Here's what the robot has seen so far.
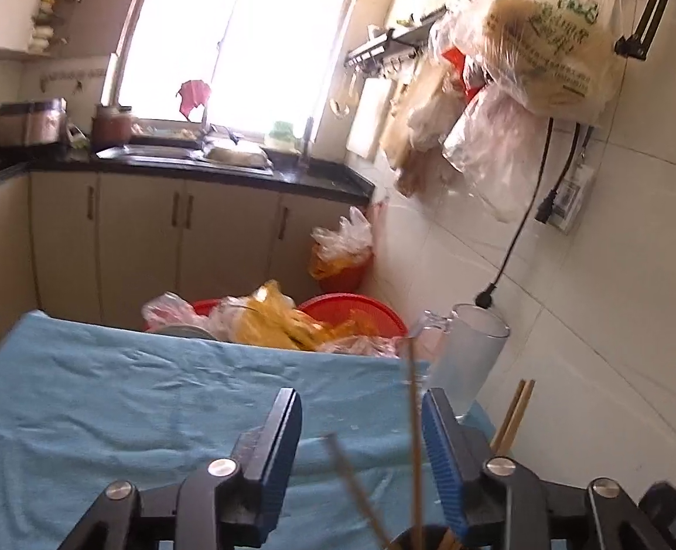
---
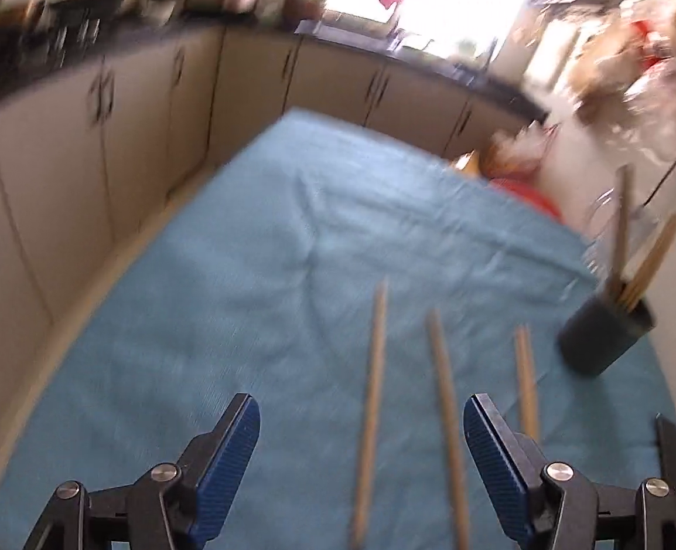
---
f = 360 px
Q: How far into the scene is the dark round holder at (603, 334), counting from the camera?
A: approximately 294 mm
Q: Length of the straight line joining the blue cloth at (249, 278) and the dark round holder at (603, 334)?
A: approximately 352 mm
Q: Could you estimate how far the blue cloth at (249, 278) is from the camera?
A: approximately 302 mm
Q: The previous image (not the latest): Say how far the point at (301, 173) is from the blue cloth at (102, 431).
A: approximately 1353 mm
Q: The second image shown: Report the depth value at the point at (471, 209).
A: approximately 525 mm
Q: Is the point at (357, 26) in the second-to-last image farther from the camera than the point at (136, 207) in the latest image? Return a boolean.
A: true
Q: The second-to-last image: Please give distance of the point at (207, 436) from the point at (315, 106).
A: approximately 1693 mm
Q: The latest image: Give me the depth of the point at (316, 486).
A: approximately 192 mm
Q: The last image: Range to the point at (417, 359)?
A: approximately 288 mm
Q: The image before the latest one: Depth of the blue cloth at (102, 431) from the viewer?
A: approximately 291 mm
